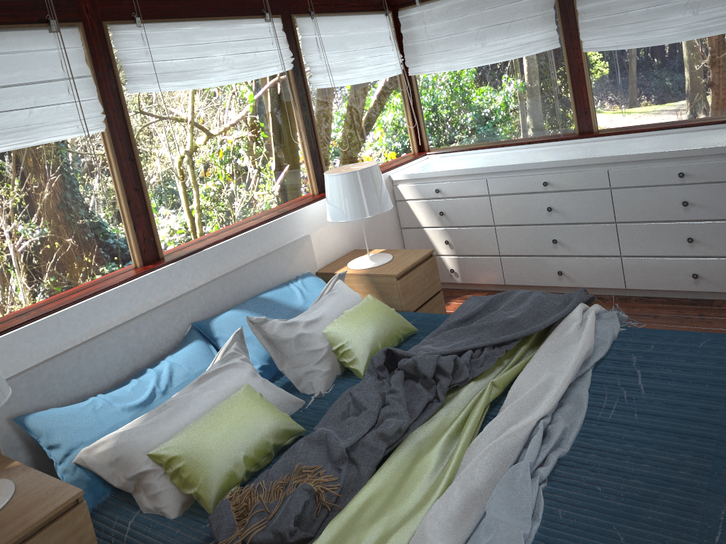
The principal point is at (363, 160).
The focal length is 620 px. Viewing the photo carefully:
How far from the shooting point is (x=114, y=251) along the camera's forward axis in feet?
9.54

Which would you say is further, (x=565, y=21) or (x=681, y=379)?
(x=565, y=21)

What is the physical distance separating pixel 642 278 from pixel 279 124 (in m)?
2.37

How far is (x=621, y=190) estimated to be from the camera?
3.62 meters

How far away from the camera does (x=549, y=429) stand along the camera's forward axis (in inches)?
79.6

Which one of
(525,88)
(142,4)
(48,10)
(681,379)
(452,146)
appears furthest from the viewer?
(452,146)

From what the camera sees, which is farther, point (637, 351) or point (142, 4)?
point (142, 4)

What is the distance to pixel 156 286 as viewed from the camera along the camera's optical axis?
9.55 ft

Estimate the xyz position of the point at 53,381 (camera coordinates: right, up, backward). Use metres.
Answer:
(-1.23, -0.88, -2.46)

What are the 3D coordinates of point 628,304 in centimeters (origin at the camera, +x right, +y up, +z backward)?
(157, -85, -365)

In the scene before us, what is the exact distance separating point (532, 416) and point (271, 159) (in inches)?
87.1

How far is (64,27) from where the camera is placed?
278 centimetres

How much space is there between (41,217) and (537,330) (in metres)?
2.17

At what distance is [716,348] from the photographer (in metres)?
2.41

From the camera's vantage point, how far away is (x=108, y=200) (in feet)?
9.53

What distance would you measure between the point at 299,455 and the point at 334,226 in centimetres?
201

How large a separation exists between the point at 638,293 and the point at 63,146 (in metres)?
3.26

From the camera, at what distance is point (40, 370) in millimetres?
2422

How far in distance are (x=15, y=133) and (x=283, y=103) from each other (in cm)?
168

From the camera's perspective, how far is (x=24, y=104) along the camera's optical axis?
8.52 feet

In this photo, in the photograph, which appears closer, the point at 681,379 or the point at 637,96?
the point at 681,379

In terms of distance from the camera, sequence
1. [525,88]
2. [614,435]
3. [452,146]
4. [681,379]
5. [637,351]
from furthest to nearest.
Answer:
[452,146]
[525,88]
[637,351]
[681,379]
[614,435]

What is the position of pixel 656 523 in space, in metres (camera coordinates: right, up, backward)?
(0.77, -0.95, -1.62)
